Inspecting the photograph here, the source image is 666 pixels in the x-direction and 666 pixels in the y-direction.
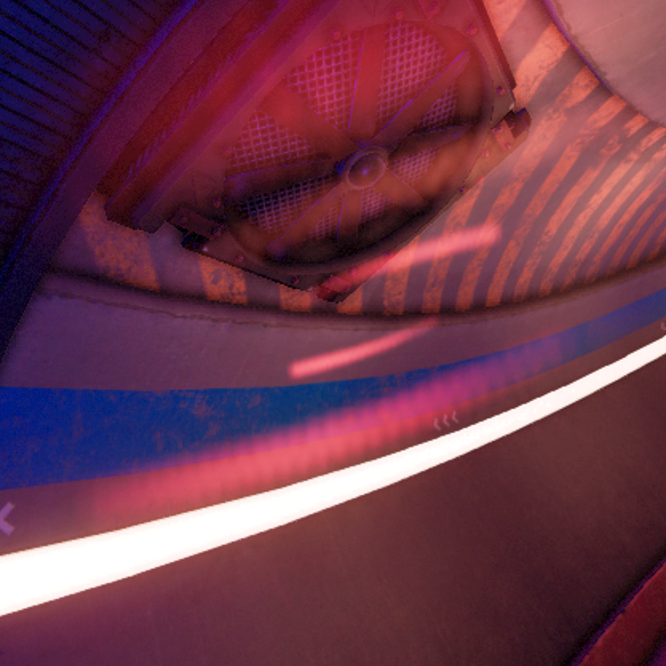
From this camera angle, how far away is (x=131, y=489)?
986 cm

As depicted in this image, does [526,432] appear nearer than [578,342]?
Yes

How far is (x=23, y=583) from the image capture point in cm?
856

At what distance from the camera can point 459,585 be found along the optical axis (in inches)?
552

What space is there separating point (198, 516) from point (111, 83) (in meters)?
8.45

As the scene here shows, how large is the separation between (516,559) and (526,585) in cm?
74

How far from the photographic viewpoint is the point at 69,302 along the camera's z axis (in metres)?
8.14

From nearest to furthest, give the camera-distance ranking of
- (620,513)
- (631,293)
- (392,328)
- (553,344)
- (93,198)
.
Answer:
(93,198), (392,328), (620,513), (553,344), (631,293)

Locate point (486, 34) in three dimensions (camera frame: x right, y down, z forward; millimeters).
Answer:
(2325, -4505, 7318)

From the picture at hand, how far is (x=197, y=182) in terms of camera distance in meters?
7.21

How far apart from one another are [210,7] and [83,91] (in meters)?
1.82

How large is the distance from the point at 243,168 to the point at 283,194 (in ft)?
3.20

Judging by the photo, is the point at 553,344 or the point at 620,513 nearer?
the point at 620,513

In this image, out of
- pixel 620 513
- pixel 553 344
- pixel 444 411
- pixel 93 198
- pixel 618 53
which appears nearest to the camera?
pixel 93 198

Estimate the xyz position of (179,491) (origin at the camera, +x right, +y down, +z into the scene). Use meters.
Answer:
(-2.95, 3.09, 10.55)

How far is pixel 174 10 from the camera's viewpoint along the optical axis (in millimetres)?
5901

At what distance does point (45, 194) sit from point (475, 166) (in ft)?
24.0

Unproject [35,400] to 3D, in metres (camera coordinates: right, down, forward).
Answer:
(-4.58, 1.02, 8.51)

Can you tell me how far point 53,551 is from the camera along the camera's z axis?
9.04 m

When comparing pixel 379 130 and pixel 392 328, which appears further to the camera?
pixel 392 328

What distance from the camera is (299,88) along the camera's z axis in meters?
7.43

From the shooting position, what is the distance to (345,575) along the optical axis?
1229 cm

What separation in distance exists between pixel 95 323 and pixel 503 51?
857 cm
